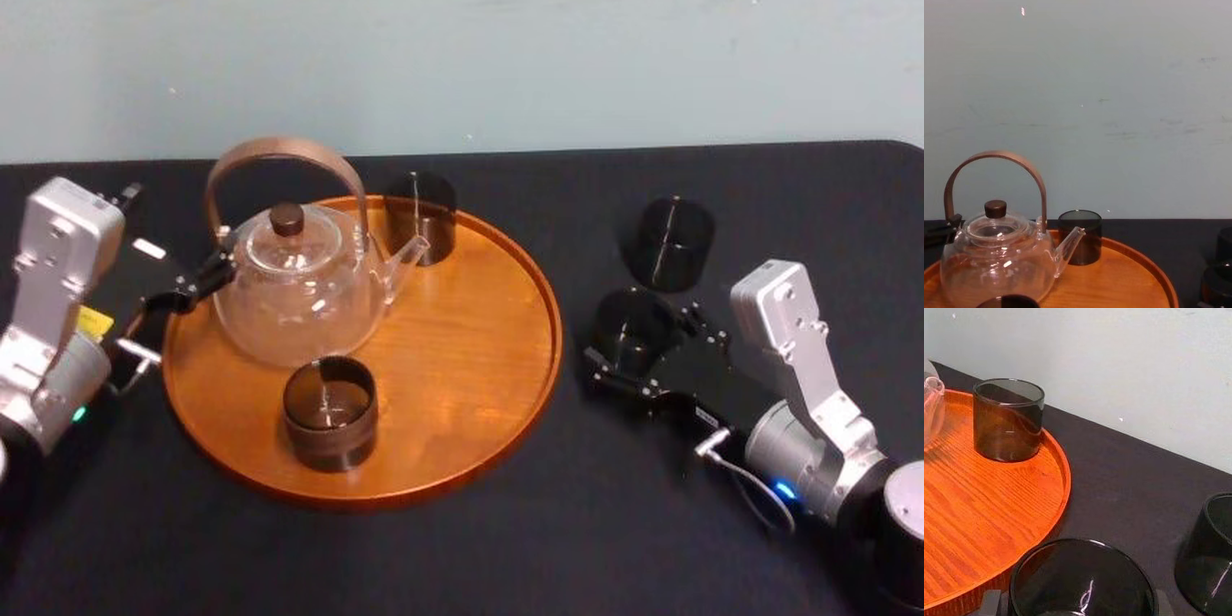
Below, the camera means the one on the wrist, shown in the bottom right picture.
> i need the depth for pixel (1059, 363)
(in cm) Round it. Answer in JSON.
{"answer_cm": 48}
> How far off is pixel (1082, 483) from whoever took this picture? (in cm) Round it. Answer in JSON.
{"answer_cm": 34}
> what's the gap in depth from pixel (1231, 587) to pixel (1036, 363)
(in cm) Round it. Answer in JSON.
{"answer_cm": 29}
